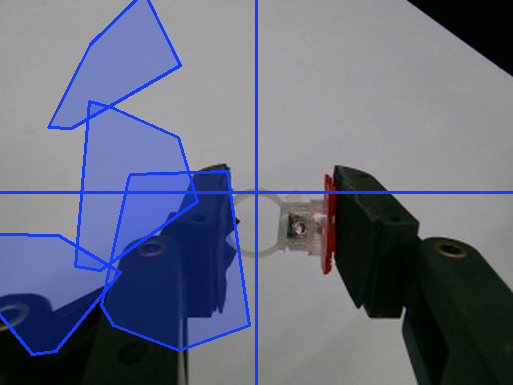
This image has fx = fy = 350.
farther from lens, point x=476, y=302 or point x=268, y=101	point x=268, y=101
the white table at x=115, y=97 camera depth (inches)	9.3
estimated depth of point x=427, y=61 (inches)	13.7
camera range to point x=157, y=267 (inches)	2.6
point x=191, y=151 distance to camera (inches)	8.8
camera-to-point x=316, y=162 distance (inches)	9.5
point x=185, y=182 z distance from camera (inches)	8.3
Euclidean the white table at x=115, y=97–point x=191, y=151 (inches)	2.7
